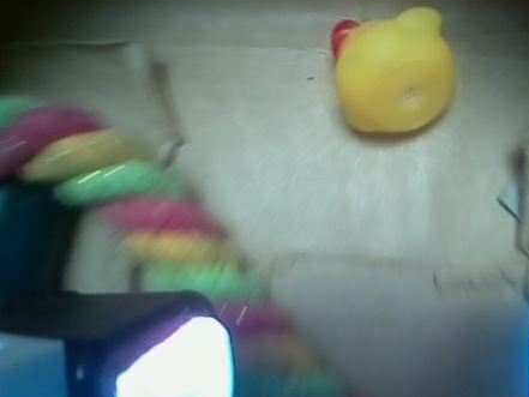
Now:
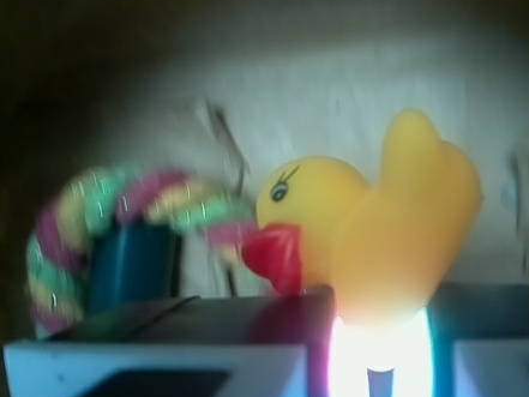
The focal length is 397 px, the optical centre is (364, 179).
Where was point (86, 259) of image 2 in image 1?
out of view
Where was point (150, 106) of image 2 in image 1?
[73, 50]
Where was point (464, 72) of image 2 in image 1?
[463, 56]
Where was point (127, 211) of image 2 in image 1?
[3, 153]
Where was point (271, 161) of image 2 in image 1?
[219, 135]
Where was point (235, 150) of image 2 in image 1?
[172, 115]
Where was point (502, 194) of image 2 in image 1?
[500, 201]
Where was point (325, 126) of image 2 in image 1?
[292, 98]
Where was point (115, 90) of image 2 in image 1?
[35, 28]
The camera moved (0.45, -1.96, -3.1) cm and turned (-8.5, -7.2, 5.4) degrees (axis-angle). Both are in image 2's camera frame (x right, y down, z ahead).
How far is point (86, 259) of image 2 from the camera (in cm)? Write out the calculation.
Match in image 1: out of view, so can't triangulate
Estimated depth ≈ 11.8 cm
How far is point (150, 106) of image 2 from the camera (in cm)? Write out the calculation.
Match in image 1: (73, 50)
Lens distortion: too large to triangulate
Estimated depth ≈ 14.5 cm
